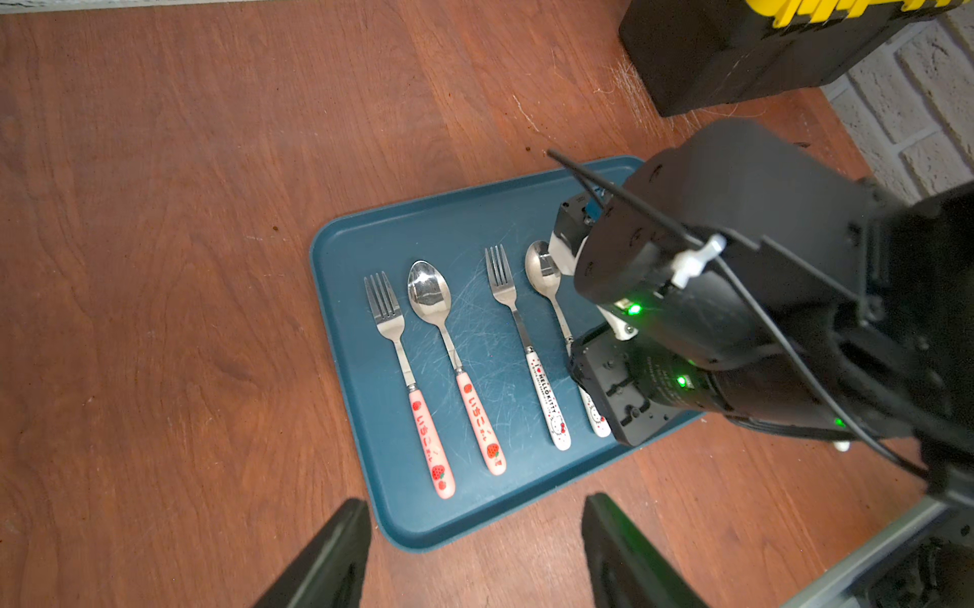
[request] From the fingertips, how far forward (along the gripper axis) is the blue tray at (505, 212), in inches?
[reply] 11.6 in
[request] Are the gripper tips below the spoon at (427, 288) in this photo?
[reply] yes
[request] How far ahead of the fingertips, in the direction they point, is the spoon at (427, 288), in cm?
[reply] 21.2 cm
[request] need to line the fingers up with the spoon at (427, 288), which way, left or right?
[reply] left
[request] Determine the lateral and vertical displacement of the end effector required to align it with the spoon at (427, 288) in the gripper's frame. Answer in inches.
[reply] 1.8 in to the left and 1.2 in down
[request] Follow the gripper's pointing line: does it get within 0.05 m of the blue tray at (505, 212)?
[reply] yes
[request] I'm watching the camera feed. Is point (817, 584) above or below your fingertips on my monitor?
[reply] below
